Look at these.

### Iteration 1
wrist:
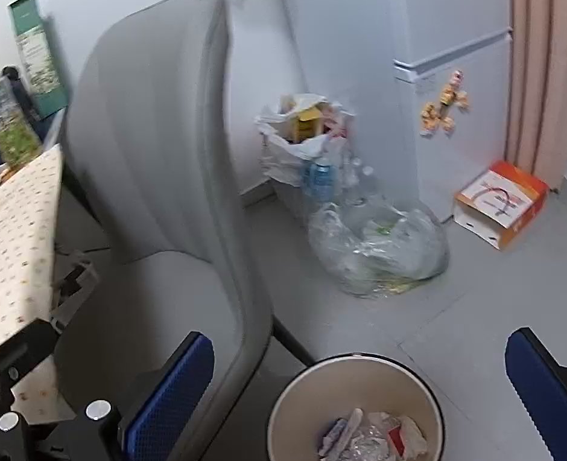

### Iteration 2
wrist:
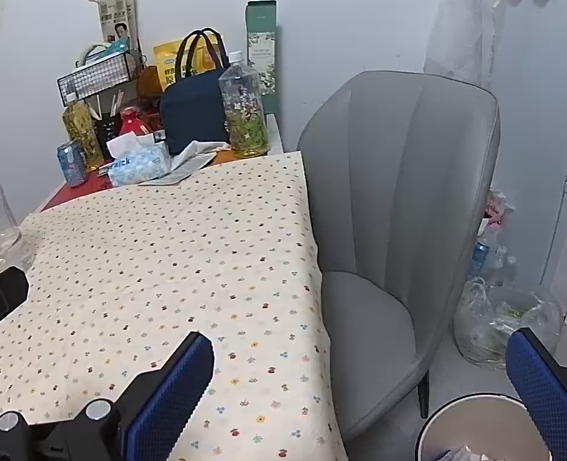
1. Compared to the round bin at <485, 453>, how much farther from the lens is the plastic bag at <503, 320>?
29.8 cm
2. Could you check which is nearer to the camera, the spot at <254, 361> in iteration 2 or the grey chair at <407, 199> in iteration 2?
the spot at <254, 361> in iteration 2
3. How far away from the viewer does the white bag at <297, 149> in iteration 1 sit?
102.9 cm
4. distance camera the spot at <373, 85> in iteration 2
73.9 cm
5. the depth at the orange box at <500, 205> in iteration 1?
98.2 cm
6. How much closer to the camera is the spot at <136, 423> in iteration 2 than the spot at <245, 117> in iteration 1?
118.2 cm
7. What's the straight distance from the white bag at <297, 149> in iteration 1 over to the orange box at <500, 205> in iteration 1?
63.3 cm
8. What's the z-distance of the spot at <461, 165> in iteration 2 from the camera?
52.3 cm
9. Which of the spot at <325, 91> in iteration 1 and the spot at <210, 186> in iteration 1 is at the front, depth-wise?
the spot at <210, 186> in iteration 1
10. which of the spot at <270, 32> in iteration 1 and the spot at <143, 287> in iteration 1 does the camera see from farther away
the spot at <270, 32> in iteration 1
